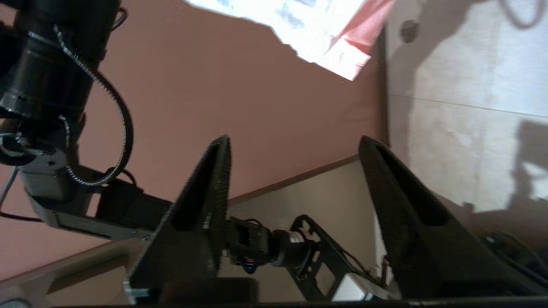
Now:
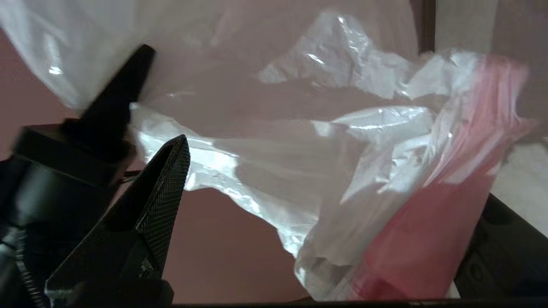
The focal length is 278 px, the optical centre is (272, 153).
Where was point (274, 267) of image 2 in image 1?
[264, 156]
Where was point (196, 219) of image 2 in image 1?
[190, 119]
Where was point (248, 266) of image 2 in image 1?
[242, 157]
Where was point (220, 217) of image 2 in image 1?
[210, 115]
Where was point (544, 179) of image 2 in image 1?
[474, 36]
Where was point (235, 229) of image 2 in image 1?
[225, 125]
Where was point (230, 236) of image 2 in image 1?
[222, 132]
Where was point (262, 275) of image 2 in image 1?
[255, 164]
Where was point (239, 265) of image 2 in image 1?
[234, 157]
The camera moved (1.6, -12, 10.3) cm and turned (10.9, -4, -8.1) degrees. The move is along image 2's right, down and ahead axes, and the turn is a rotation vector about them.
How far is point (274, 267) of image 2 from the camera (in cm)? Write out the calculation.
Same point in image 1: (264, 156)
Lens distortion: small
Without the rotation = (264, 156) rotated by (-10.9, 4, 8.1) degrees = (279, 210)
Shift in y = 210 - 267 = -57 px
Pixels from centre = 210 - 153 = 57 px
Depth = (focal length * move down - pixels from centre * move ahead) / shift = (278 * (-12) - 57 * 10.3) / (-57) = (-3336 - 587.1) / (-57) = -3923.1 / (-57) = 68.8 cm
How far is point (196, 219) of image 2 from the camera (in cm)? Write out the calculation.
Same point in image 1: (190, 119)
Lens distortion: small
Without the rotation = (190, 119) rotated by (-10.9, 4, 8.1) degrees = (213, 162)
Shift in y = 162 - 219 = -57 px
Pixels from centre = 162 - 153 = 9 px
Depth = (focal length * move down - pixels from centre * move ahead) / shift = (278 * (-12) - 9 * 10.3) / (-57) = (-3336 - 92.7) / (-57) = -3428.7 / (-57) = 60.2 cm
